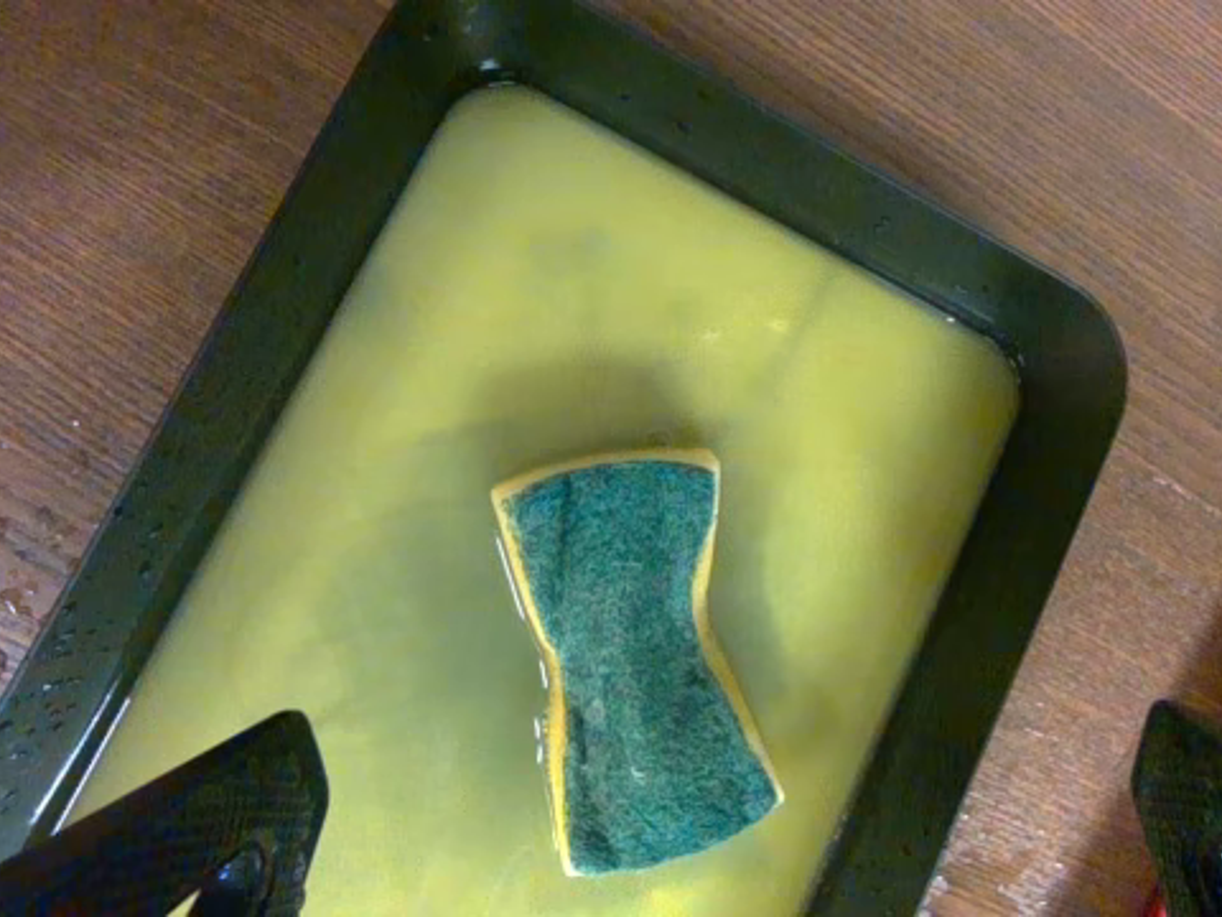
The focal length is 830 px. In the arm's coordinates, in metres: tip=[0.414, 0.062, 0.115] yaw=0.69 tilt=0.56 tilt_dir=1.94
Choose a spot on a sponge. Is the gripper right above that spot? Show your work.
Sponge: at (663, 780)
Spot straight below the gripper: (652, 639)
Offset right in the picture ≈ 0.003 m
Offset up in the picture ≈ -0.031 m
Picture right, in the arm's axes = (cos(yaw), sin(yaw)) = (cos(0.69), sin(0.69)) = (0.771, 0.637)
Picture up, in the arm's axes = (-sin(yaw), cos(yaw)) = (-0.637, 0.771)
Move = offset right × picture right + offset up × picture up = 0.003 × (0.771, 0.637) + (-0.031) × (-0.637, 0.771) = (0.022, -0.022) m
Goal = tip + move = (0.414, 0.062) + (0.022, -0.022) = (0.436, 0.040) m
Distance to move = √(0.022² + (-0.022)²) = 0.031 m
Lined up (within 0.02 m)? 0.031 ≥ 0.02, so no
